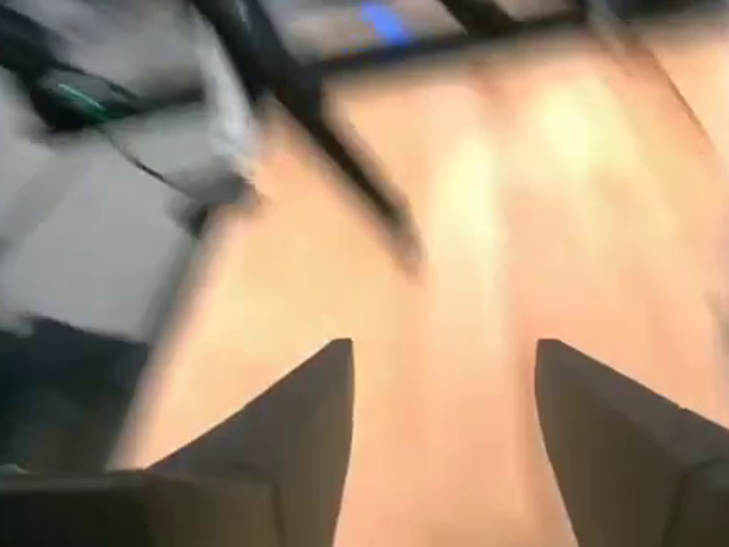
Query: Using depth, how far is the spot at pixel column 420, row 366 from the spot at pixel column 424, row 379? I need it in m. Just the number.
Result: 0.009
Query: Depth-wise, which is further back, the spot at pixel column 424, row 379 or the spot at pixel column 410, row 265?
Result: spot at pixel column 410, row 265
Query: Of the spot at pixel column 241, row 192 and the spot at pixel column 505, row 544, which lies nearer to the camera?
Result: spot at pixel column 505, row 544
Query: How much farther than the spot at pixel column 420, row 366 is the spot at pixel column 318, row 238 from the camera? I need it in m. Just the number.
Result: 0.107
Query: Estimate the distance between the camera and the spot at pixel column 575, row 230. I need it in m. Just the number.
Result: 0.323
